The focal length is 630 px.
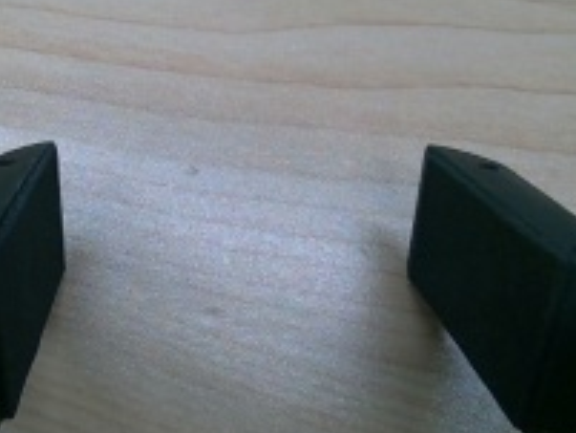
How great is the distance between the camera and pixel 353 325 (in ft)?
0.344

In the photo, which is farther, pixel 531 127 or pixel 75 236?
pixel 531 127

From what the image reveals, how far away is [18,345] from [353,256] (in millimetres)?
58

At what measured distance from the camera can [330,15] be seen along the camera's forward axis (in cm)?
13.2

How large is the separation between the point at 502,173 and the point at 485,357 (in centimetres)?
2.4

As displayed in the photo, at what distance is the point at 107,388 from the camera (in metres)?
0.094

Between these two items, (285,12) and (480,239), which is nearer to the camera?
(480,239)

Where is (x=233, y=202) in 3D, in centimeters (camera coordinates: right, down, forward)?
(-1.0, -0.3, 11.1)

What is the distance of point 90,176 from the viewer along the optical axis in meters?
0.109

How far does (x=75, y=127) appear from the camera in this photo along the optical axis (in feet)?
0.368

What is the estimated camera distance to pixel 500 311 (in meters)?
0.078

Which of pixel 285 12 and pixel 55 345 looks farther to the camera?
pixel 285 12

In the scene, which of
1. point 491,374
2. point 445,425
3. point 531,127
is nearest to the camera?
point 491,374

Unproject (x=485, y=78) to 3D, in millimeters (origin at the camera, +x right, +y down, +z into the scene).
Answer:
(39, -28, 130)

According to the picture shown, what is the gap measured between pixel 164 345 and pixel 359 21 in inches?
3.08

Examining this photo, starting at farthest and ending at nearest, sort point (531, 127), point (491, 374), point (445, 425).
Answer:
point (531, 127) > point (445, 425) > point (491, 374)

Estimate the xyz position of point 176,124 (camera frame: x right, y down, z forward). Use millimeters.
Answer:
(-21, -17, 116)

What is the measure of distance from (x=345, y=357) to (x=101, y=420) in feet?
0.127

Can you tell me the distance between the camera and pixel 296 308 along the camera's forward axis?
104 mm

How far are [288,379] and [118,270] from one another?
0.032m

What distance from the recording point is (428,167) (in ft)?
0.300

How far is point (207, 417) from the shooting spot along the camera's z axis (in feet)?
0.313

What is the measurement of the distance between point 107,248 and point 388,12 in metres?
0.078
